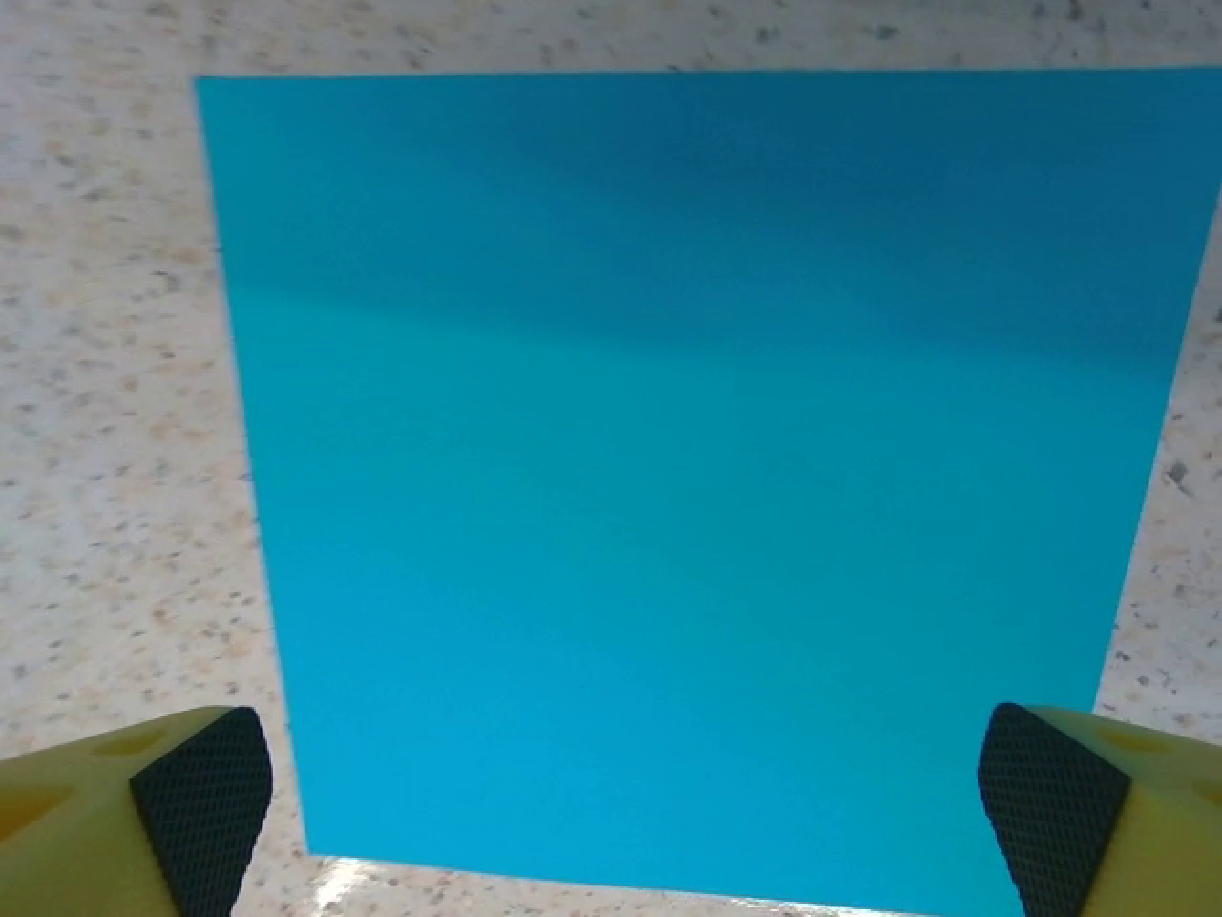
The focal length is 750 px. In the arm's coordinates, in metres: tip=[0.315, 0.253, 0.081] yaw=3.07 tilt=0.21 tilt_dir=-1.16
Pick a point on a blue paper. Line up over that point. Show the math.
Blue paper: pixel (701, 415)
Spot straight below the gripper: (655, 535)
Gap right in the picture ~ 0.010 m
Gap up in the picture ~ 0.026 m
Picture right, in the arm's axes = (cos(yaw), sin(yaw)) = (cos(3.07), sin(3.07)) = (-0.997, 0.072)
Picture up, in the arm's axes = (-sin(yaw), cos(yaw)) = (-0.072, -0.997)
Move = gap right * picture right + gap up * picture up = 0.010 * (-0.997, 0.072) + 0.026 * (-0.072, -0.997) = (-0.012, -0.025) m
Target = tip + move = (0.315, 0.253) + (-0.012, -0.025) = (0.303, 0.228) m
Length of the move = sqrt((-0.012)**2 + (-0.025)**2) = 0.028 m
Already lined up (within 0.02 m)? 0.028 >= 0.02, so no
